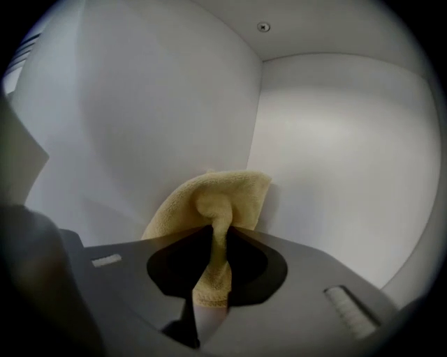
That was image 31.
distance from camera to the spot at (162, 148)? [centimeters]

~7 centimetres

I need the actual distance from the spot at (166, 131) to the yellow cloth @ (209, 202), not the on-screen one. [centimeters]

~7 centimetres

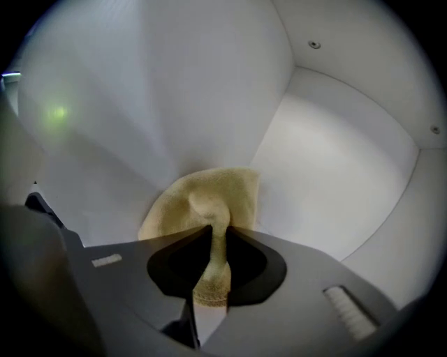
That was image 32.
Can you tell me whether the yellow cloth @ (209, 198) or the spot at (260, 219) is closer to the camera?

the yellow cloth @ (209, 198)

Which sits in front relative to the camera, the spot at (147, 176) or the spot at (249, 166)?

the spot at (147, 176)

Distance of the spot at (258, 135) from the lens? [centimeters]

~16 centimetres

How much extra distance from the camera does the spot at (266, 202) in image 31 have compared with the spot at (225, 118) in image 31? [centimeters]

~3 centimetres

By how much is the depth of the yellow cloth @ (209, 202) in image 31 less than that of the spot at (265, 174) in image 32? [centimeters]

8 centimetres

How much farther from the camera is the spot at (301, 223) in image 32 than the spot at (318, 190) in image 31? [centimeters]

6 centimetres

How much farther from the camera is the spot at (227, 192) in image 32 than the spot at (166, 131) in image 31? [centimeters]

4 centimetres

